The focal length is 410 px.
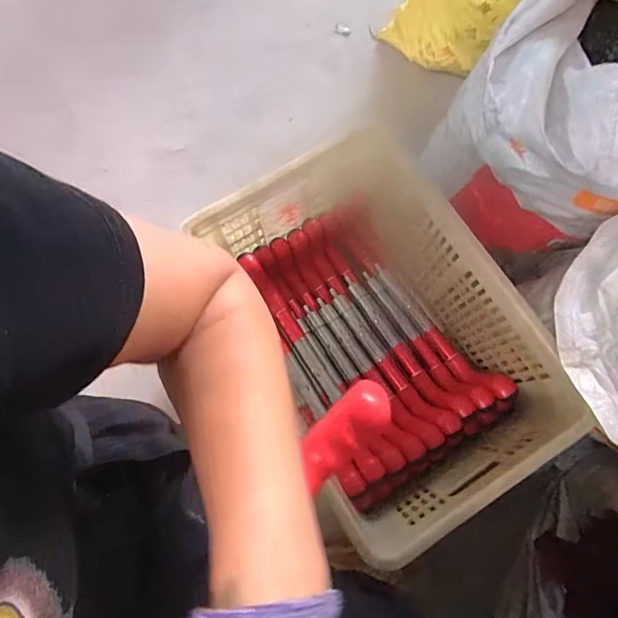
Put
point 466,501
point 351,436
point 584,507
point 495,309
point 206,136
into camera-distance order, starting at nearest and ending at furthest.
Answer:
point 351,436 < point 466,501 < point 495,309 < point 584,507 < point 206,136

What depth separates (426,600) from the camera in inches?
28.66

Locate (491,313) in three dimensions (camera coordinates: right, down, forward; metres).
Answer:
(0.273, 0.006, 0.610)

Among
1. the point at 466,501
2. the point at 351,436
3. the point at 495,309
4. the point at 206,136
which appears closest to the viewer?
the point at 351,436

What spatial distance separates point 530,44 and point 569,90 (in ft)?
0.273

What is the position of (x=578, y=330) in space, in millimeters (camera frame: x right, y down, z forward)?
(333, 27, 505)

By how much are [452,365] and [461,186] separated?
321 mm

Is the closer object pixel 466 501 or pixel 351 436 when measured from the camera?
pixel 351 436

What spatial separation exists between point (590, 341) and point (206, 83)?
3.240 ft

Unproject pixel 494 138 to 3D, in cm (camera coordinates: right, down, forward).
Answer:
(25.5, -23.4, 56.0)

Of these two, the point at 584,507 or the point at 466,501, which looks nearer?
the point at 466,501

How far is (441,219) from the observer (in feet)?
2.020

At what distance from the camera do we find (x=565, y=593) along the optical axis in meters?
0.659

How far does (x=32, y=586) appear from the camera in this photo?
0.564ft

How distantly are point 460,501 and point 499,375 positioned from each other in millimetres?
257

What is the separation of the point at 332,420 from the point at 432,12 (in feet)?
3.122

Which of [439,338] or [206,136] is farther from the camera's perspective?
[206,136]

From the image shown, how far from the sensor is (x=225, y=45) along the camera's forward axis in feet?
3.900

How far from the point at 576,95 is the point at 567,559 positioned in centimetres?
74.1

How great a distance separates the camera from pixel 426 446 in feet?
2.076

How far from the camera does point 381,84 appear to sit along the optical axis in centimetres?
101.8

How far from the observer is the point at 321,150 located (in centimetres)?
61.9

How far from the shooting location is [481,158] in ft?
2.070
